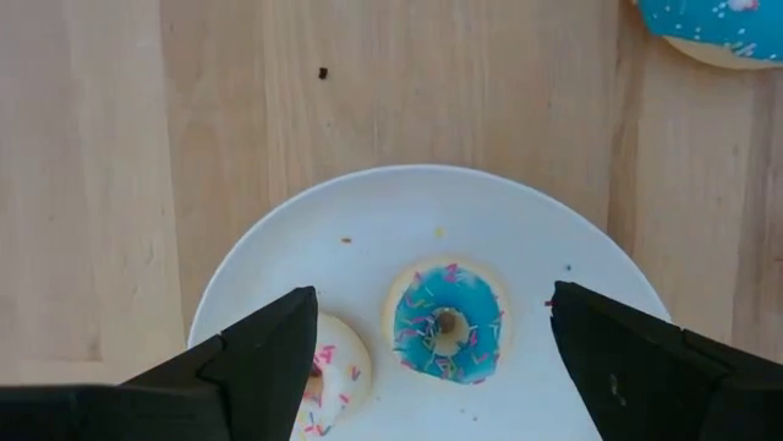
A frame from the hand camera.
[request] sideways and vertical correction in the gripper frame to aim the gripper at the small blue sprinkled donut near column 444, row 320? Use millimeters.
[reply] right 9 mm and down 31 mm
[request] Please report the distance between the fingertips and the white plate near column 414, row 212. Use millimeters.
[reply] 56 mm
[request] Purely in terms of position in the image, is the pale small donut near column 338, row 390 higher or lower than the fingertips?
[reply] lower
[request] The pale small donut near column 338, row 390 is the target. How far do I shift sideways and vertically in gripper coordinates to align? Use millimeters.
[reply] left 32 mm and down 58 mm
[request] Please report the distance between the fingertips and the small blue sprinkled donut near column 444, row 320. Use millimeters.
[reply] 48 mm
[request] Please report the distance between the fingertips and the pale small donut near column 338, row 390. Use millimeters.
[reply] 71 mm
